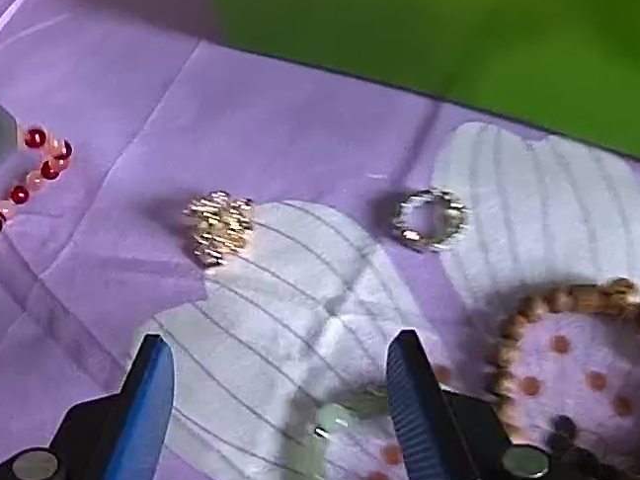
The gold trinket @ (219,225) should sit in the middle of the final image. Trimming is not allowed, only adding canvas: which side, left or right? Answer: left
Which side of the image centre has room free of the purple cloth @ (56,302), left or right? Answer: right
